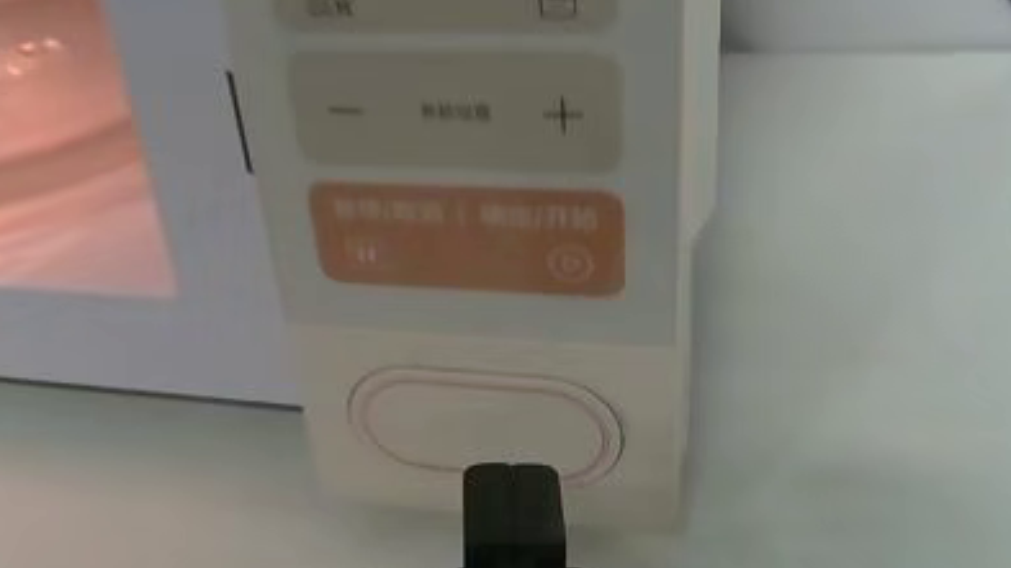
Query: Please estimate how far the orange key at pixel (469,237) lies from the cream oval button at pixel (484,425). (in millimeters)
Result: 46 mm
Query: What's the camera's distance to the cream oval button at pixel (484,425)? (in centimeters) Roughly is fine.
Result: 21 cm
